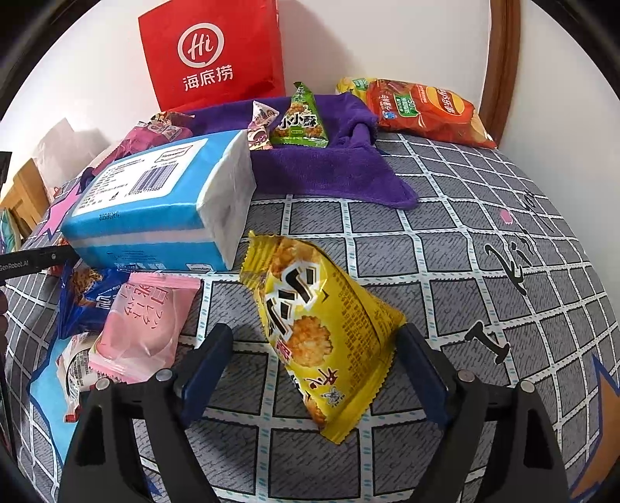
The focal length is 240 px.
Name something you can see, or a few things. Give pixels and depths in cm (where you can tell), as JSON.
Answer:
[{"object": "pink pouch", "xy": [143, 329], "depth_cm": 9.6}, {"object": "green bag", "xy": [300, 120], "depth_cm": 22.8}, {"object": "yellow bag", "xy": [318, 329], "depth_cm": 7.9}, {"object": "orange chip bag", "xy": [422, 110], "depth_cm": 24.6}, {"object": "dark blue packet", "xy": [83, 298]}]

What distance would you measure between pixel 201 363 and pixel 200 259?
2.81 inches

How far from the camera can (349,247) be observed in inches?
5.87

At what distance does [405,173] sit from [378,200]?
0.198ft

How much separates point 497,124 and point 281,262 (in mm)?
618

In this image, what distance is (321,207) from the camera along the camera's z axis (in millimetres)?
176

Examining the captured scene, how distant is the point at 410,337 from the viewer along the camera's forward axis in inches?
3.61

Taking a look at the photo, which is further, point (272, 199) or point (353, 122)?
point (353, 122)

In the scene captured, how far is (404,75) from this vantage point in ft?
1.173

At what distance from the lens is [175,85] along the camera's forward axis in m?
0.272

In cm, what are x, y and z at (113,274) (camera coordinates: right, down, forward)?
(-13.4, 0.8, 11.6)

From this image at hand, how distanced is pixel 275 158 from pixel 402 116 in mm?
196

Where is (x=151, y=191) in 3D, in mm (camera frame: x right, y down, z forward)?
(-91, -40, 105)

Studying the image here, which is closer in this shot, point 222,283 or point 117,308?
point 117,308

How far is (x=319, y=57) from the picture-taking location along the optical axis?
1.113 ft

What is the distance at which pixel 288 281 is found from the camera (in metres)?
0.081

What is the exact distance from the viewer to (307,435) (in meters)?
0.081

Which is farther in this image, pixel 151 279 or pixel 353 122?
pixel 353 122
